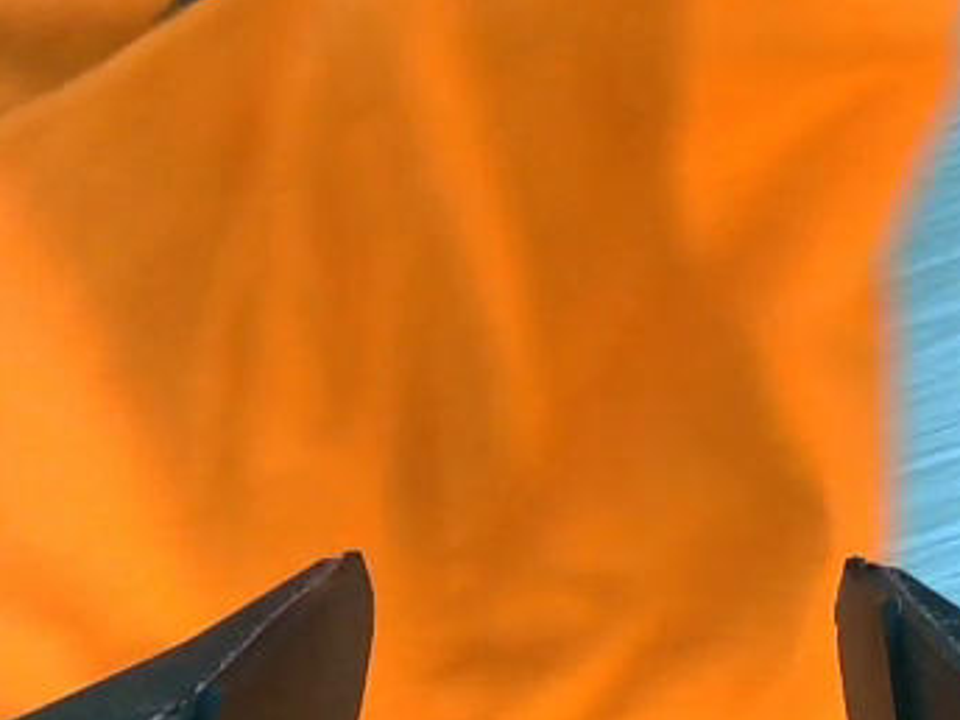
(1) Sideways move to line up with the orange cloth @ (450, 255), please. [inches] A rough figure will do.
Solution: Left by 1in.
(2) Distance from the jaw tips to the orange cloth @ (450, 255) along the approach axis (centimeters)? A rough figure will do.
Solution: 4cm.
